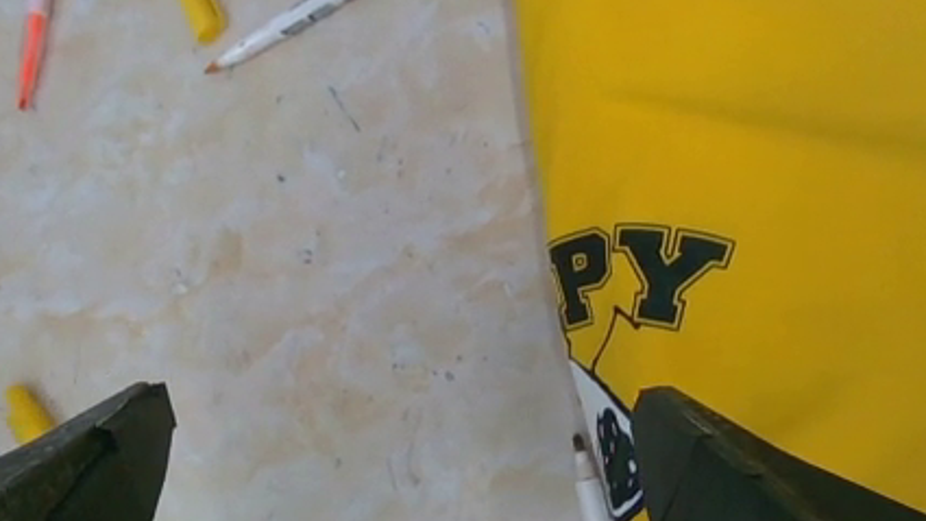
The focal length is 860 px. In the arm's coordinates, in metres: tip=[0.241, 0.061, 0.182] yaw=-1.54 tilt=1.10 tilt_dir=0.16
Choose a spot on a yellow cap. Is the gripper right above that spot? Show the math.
Yellow cap: pixel (203, 11)
Spot straight below the gripper: (525, 431)
Error right in the picture ≈ -0.136 m
Error up in the picture ≈ 0.179 m
Picture right, in the arm's axes = (cos(yaw), sin(yaw)) = (cos(-1.54), sin(-1.54)) = (0.031, -1.000)
Picture up, in the arm's axes = (-sin(yaw), cos(yaw)) = (1.000, 0.031)
Move = error right × picture right + error up × picture up = -0.136 × (0.031, -1.000) + 0.179 × (1.000, 0.031) = (0.175, 0.142) m
Target = tip + move = (0.241, 0.061) + (0.175, 0.142) = (0.416, 0.203) m
Length of the move = √(0.175² + 0.142²) = 0.225 m
Lined up (within 0.02 m)? 0.225 ≥ 0.02, so no
